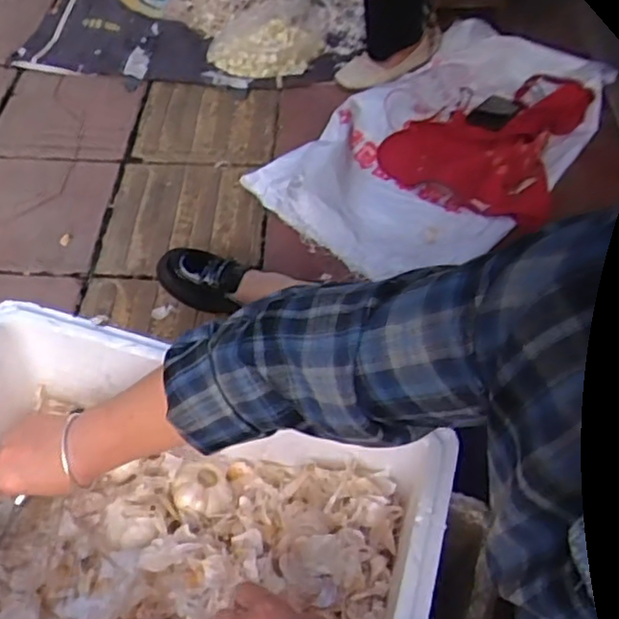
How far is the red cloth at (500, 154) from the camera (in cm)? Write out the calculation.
Edges: (379, 168), (591, 92)
Real size ≈ 46.8 cm
Size in the image = √((591 - 379)² + (168 - 92)²) = 225 px
Focal length ≈ 650 px
Depth = focal length × real size / size in the image = 650 × 46.8 / 225 = 135.2 cm
